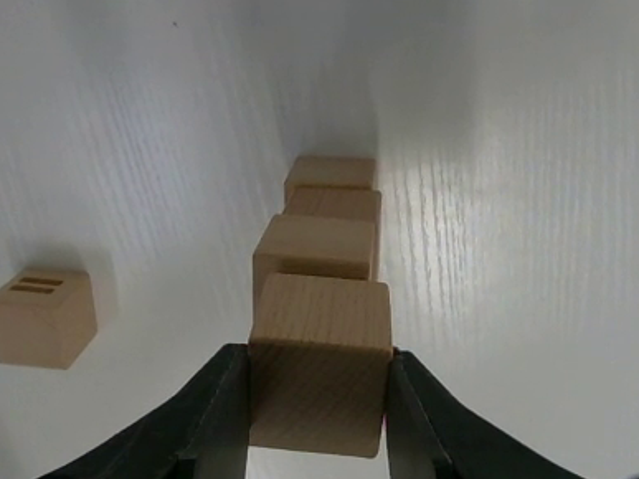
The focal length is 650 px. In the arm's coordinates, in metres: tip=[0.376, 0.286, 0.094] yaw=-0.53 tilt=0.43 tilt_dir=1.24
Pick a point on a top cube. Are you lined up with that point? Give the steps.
Top cube: pixel (317, 388)
Going straight down, the gripper lands at: (313, 366)
Error right in the image: about 0.002 m
Error up in the image: about 0.001 m
Image right, in the arm's axes = (cos(yaw), sin(yaw)) = (cos(-0.53), sin(-0.53)) = (0.863, -0.506)
Image up, in the arm's axes = (-sin(yaw), cos(yaw)) = (0.506, 0.863)
Move = error right * image right + error up * image up = 0.002 * (0.863, -0.506) + 0.001 * (0.506, 0.863) = (0.002, 0.000) m
New position = tip + move = (0.376, 0.286) + (0.002, 0.000) = (0.378, 0.286) m
Length of the move = sqrt(0.002^2 + 0.000^2) = 0.002 m
Lined up (within 0.02 m)? 0.002 < 0.02, so yes
